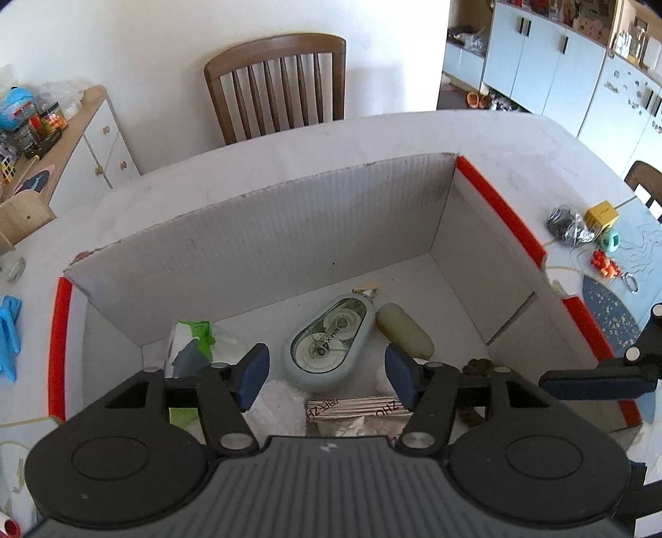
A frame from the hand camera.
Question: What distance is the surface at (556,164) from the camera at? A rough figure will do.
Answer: 37 centimetres.

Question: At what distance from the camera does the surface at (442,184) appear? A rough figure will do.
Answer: 20 centimetres.

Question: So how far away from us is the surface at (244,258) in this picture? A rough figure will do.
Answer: 20 centimetres.

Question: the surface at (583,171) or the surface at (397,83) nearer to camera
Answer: The surface at (583,171).

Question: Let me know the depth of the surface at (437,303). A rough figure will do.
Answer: 24 centimetres.

